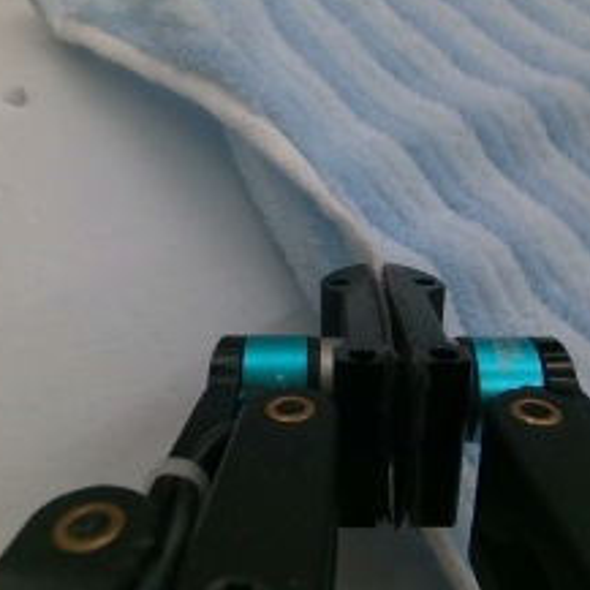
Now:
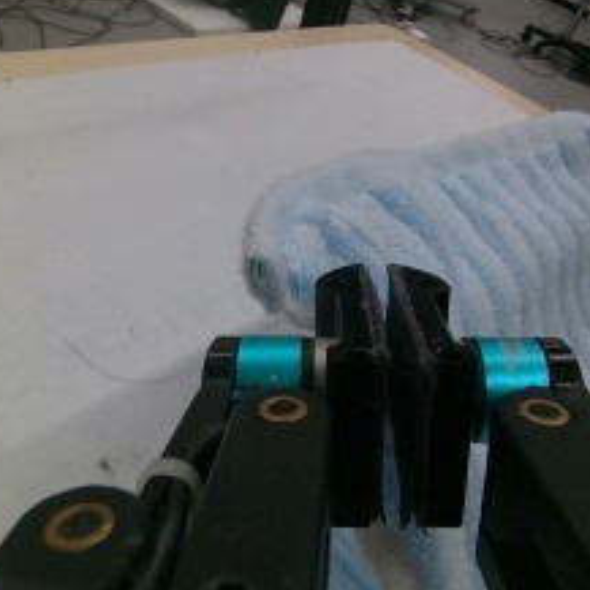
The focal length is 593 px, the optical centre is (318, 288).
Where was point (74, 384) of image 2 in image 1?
hidden
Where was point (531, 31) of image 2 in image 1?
out of view
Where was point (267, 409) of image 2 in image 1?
on the gripper
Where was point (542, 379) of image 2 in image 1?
on the gripper
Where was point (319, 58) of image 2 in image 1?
out of view
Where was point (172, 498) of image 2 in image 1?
on the gripper
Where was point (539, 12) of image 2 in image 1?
out of view
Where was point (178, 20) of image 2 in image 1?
out of view
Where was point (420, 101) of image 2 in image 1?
out of view
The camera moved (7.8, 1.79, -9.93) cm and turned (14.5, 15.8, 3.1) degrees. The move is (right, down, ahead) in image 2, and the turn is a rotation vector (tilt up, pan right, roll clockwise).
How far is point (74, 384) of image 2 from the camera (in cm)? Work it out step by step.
Match in image 1: hidden, so can't triangulate
Depth ≈ 20.4 cm
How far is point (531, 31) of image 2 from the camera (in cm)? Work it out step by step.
Match in image 1: out of view, so can't triangulate
Depth ≈ 330.4 cm
